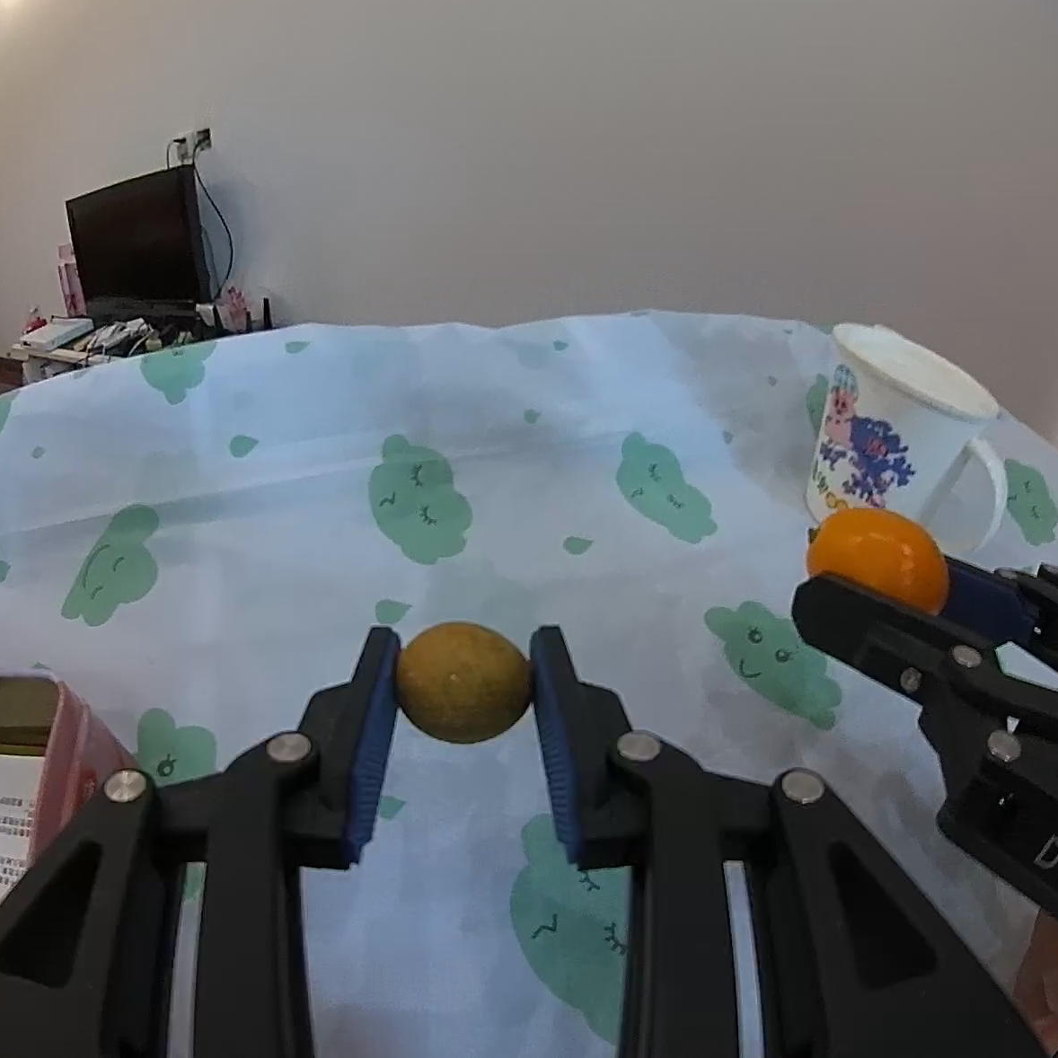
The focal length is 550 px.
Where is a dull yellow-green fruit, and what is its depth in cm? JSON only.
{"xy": [465, 682], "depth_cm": 10.0}
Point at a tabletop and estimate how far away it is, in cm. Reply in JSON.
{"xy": [302, 519], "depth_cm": 23.7}
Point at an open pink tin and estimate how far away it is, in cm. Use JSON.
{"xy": [68, 753], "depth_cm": 10.2}
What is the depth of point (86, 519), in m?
0.222
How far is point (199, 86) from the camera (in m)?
1.133
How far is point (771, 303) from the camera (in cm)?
96.8
